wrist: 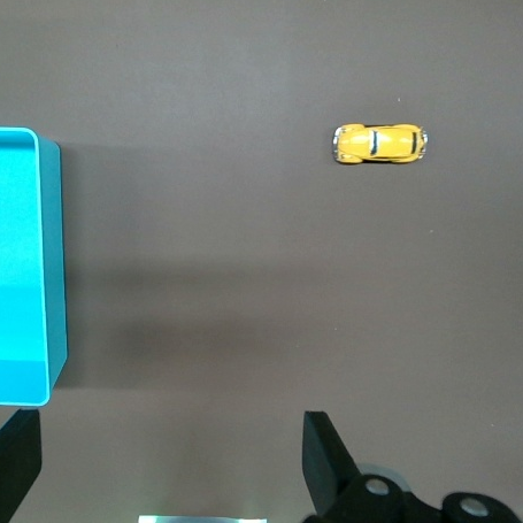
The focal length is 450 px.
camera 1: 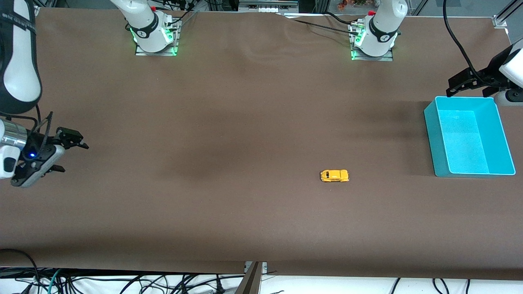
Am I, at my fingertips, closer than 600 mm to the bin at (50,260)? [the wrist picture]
yes
